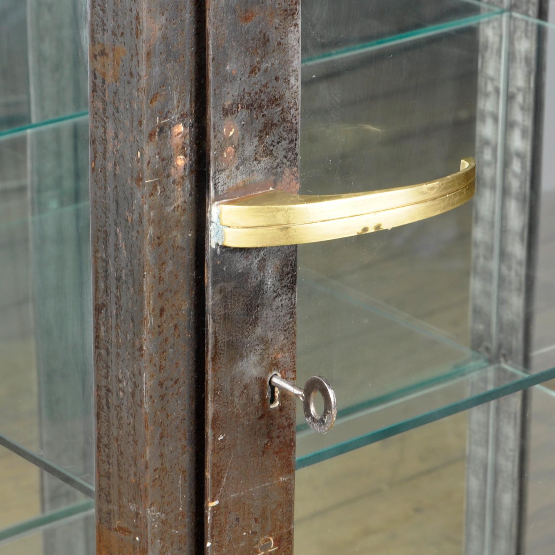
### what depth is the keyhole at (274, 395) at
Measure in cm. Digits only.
64.2

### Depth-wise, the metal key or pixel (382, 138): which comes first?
metal key

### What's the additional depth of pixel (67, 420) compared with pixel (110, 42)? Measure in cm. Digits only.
10.9

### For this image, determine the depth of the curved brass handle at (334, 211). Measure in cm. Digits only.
57.7

